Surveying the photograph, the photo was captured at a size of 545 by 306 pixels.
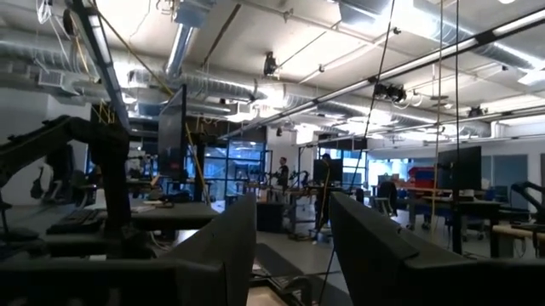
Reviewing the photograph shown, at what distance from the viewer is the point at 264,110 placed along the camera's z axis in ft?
18.939

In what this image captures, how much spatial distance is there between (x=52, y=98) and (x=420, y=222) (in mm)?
7027

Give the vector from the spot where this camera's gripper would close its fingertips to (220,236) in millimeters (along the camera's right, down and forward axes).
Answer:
(-23, 1, -41)

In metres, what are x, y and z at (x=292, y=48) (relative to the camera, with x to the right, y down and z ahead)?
(0.302, -1.527, 3.891)

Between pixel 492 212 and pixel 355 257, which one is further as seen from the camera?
pixel 492 212

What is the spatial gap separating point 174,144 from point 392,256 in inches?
48.13

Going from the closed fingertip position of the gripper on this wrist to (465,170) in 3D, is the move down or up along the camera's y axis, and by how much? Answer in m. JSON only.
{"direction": "down", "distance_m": 0.122}

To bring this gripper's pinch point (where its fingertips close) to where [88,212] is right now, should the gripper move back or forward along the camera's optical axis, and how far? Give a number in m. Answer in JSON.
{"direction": "forward", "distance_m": 1.036}

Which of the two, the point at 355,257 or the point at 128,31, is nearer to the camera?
the point at 355,257

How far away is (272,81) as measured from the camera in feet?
16.025

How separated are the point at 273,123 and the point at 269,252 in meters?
2.818

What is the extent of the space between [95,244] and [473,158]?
3.178 metres

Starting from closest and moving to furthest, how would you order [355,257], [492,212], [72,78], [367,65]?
[355,257] < [492,212] < [367,65] < [72,78]

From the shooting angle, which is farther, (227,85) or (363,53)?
(227,85)

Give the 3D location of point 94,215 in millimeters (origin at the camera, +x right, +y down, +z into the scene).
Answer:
(-709, 239, 1105)

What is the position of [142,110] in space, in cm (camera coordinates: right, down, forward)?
(-237.6, -85.5, 509.9)

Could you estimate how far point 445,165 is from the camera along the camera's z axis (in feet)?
9.503

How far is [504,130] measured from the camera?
16.813 ft

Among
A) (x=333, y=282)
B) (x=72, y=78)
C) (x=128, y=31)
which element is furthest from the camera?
(x=72, y=78)

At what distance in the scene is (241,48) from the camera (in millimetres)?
4016

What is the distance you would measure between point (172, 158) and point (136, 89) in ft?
14.144

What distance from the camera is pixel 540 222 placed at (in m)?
2.220

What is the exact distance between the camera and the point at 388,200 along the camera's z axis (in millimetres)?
4631

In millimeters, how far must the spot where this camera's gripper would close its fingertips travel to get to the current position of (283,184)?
5376

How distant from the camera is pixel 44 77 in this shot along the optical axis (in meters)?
4.558

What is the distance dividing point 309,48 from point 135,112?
132.05 inches

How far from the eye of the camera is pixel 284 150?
573.0 cm
